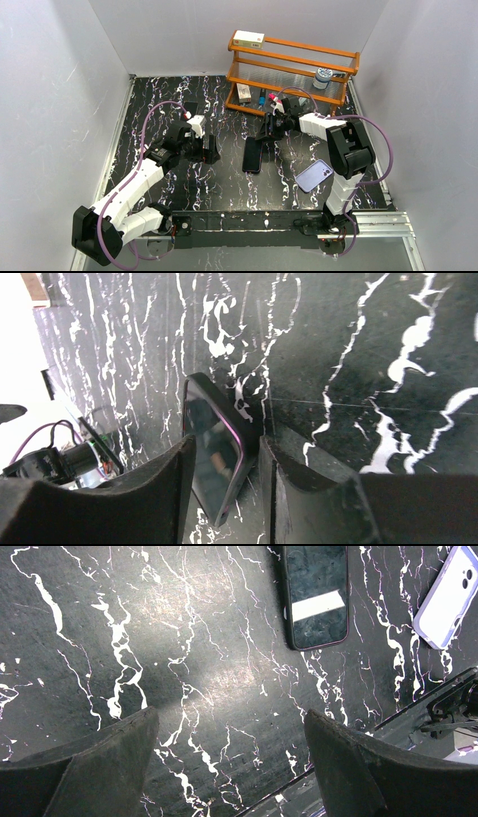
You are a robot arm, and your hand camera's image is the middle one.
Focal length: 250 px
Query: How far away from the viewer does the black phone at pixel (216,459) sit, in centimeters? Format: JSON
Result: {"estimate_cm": 18.2}
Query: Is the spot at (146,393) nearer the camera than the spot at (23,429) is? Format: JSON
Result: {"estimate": true}
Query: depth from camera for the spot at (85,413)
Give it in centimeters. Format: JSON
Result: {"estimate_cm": 51.3}
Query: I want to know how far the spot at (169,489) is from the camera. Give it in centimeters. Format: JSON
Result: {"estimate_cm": 9.1}
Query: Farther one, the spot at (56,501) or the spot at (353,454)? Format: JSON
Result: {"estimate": "spot at (353,454)"}
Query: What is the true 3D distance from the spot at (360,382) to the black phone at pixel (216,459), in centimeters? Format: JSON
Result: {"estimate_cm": 11.0}
